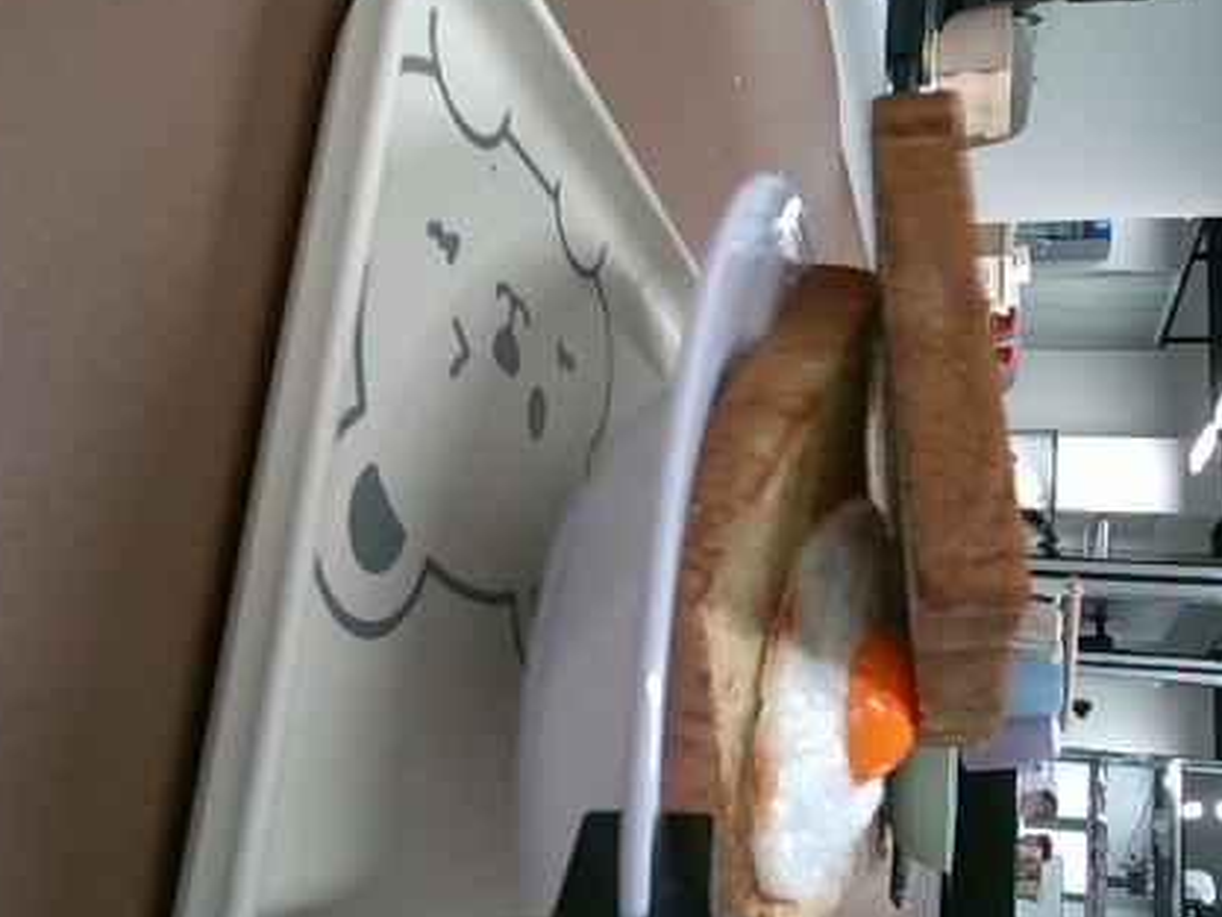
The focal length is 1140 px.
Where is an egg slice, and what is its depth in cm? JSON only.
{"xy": [835, 727], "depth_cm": 20.5}
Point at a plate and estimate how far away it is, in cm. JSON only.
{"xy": [494, 271], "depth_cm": 21.0}
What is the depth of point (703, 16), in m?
0.349
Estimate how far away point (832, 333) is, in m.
0.229
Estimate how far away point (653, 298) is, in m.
0.300
